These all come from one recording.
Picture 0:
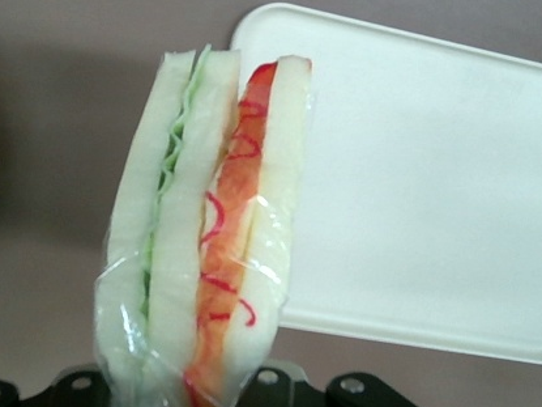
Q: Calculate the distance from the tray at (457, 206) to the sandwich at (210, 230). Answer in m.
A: 0.352
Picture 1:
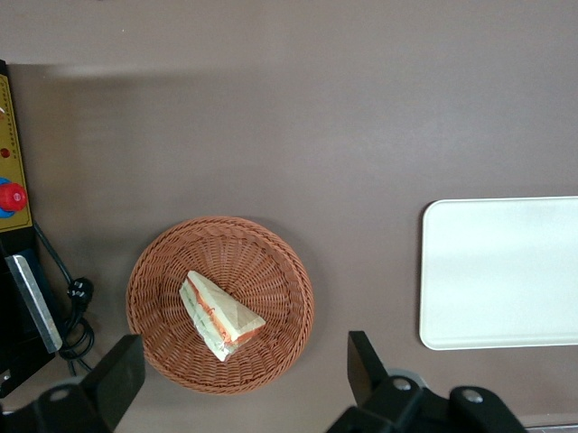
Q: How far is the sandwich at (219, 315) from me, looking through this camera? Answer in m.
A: 0.500
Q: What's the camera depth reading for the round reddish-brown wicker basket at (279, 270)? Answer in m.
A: 0.580
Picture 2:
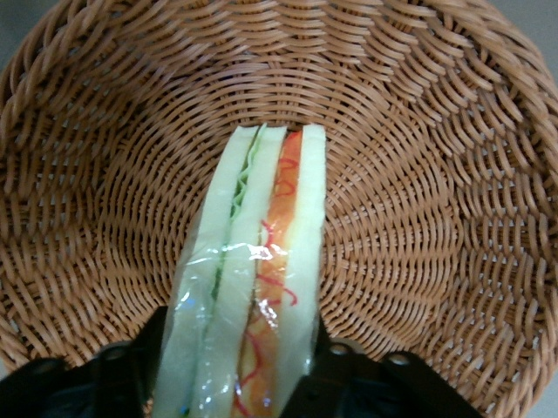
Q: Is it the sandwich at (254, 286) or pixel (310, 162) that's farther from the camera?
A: pixel (310, 162)
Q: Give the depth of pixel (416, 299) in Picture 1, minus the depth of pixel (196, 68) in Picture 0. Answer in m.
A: 0.444
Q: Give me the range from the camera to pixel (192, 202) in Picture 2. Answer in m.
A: 0.200
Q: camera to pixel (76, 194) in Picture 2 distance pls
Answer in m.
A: 0.189
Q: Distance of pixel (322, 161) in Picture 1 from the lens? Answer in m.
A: 0.575
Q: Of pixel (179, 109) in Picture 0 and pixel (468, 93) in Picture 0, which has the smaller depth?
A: pixel (179, 109) in Picture 0
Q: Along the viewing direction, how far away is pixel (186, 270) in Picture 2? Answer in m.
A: 0.125
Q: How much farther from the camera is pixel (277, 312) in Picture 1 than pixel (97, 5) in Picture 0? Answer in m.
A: 0.239
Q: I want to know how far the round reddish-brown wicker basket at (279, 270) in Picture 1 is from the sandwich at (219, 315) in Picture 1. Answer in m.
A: 0.128
